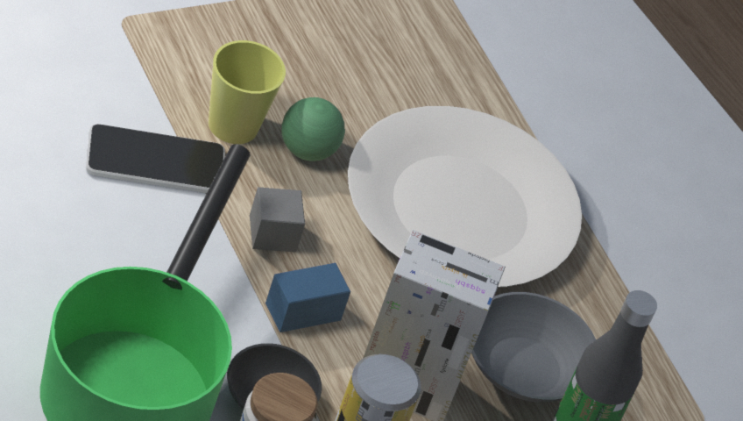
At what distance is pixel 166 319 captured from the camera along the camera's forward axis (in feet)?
8.55

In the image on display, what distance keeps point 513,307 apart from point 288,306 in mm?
243

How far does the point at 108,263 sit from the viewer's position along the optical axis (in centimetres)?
268.4

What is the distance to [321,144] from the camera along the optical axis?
279.8cm

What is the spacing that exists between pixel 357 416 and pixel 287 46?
582 millimetres

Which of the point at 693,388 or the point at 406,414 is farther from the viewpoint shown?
the point at 693,388

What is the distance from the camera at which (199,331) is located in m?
2.59

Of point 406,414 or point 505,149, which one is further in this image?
point 505,149

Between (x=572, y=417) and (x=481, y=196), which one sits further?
(x=481, y=196)

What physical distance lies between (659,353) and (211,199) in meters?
0.50

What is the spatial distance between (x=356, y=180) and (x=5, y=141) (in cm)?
36.3

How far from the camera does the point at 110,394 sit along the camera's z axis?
257.0cm

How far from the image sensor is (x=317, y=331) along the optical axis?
2.69 meters

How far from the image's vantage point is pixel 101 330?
8.581 feet

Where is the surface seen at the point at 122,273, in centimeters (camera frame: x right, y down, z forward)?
(-23.6, 5.9, 256.1)

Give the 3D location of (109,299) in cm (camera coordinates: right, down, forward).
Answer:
(-25.1, 8.5, 258.4)

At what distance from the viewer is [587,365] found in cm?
254.5
